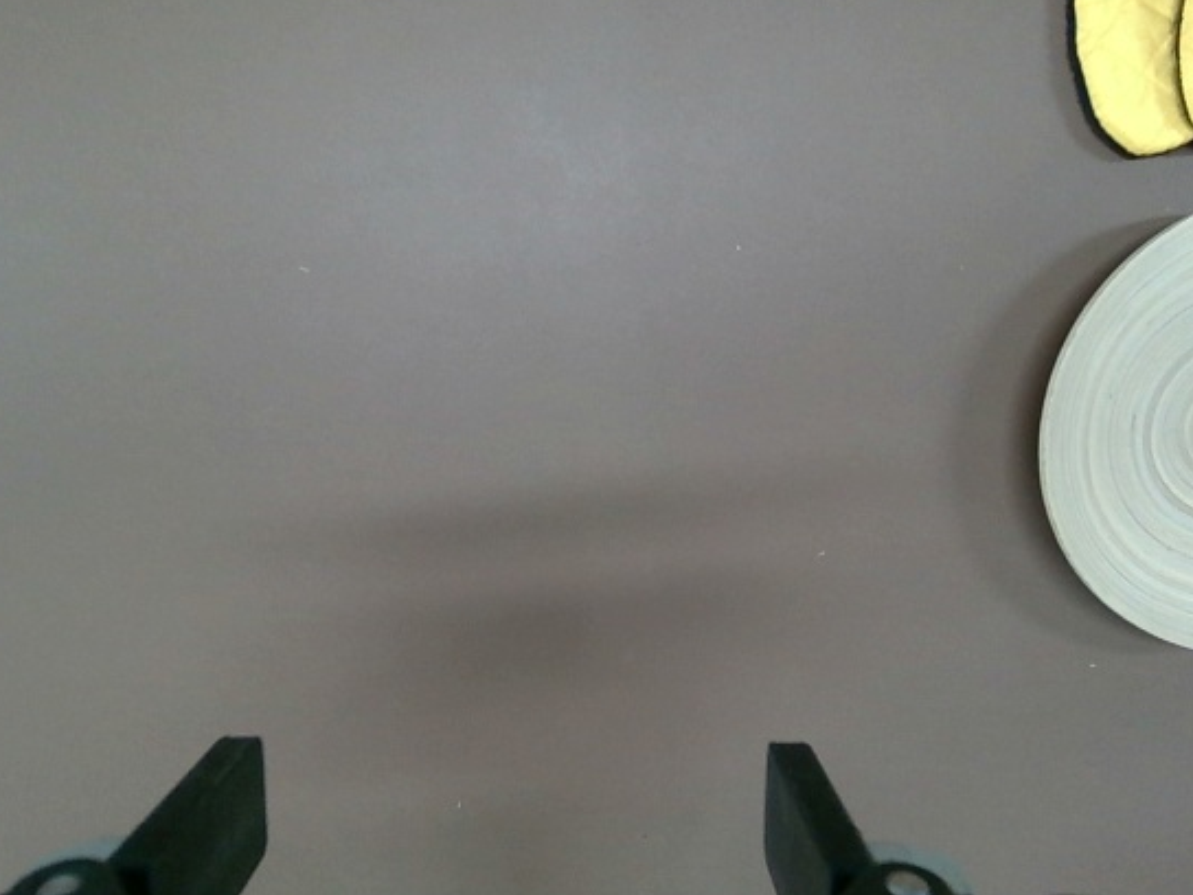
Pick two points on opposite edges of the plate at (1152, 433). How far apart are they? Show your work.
Actual span: about 25.7 cm
Edges: (1153, 238), (1153, 632)
Span in the image = 632 - 238 = 394 px
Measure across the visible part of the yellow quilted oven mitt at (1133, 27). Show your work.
Actual span: about 5.8 cm
Edges: (1076, 28), (1179, 27)
Span in the image = sqrt((1179 - 1076)^2 + (28 - 27)^2) = 103 px
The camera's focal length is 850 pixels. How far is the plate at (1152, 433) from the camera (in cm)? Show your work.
Distance from the camera = focal length * actual span / span in the image = 850 * 25.7 / 394 = 55.4 cm
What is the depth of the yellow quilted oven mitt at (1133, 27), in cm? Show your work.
Distance from the camera = focal length * actual span / span in the image = 850 * 5.8 / 103 = 47.9 cm
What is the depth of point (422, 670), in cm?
59.0
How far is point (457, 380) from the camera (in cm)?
55.9
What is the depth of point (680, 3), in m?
0.527
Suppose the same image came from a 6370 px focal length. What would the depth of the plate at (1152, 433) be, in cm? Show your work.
Distance from the camera = focal length * actual span / span in the image = 6370 * 25.7 / 394 = 415.5 cm
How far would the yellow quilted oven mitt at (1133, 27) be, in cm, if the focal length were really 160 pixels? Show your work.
Distance from the camera = focal length * actual span / span in the image = 160 * 5.8 / 103 = 9.0 cm
